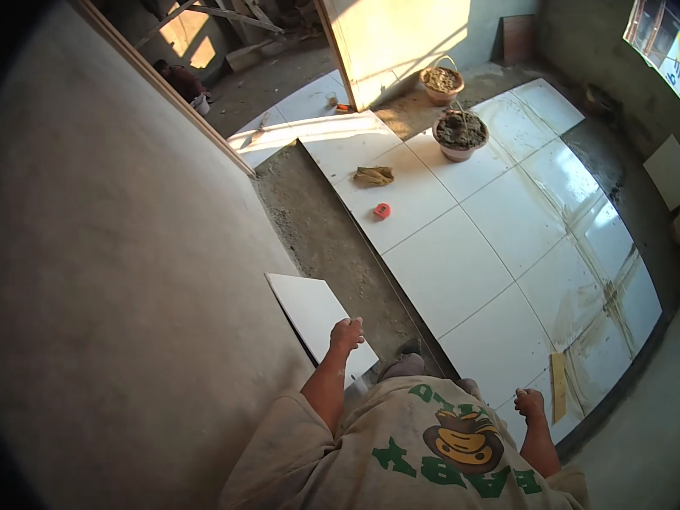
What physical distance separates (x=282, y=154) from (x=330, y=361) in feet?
5.142

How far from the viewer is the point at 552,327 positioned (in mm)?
959

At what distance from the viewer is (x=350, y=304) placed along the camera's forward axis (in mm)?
1338

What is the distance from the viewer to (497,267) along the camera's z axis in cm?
112.0

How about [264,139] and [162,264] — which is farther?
[264,139]

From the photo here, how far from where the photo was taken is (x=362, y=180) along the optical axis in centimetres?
143.1

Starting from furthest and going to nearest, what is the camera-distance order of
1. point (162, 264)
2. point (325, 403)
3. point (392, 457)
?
point (162, 264), point (325, 403), point (392, 457)

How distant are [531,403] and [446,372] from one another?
716mm

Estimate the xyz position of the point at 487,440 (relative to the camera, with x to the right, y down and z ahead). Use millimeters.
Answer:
(175, 229, 221)

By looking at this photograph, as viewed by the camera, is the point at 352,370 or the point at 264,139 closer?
the point at 352,370

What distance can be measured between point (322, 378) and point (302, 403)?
125 millimetres

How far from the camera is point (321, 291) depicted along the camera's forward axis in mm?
1308

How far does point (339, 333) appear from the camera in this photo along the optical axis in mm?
577

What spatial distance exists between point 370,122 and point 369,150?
0.243 m

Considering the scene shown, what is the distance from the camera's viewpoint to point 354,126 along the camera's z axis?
1576 mm

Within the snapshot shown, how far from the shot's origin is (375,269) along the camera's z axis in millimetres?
1330

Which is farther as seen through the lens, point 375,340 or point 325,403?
point 375,340

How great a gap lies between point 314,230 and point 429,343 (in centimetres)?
86.9

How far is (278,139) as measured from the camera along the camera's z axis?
1.712m

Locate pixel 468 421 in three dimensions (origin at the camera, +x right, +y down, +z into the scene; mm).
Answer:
(182, 245, 292)

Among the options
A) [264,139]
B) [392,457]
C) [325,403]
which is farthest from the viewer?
[264,139]

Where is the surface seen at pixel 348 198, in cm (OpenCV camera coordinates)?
(4.5, -31.7, 144.2)

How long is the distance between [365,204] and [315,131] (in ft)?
2.292
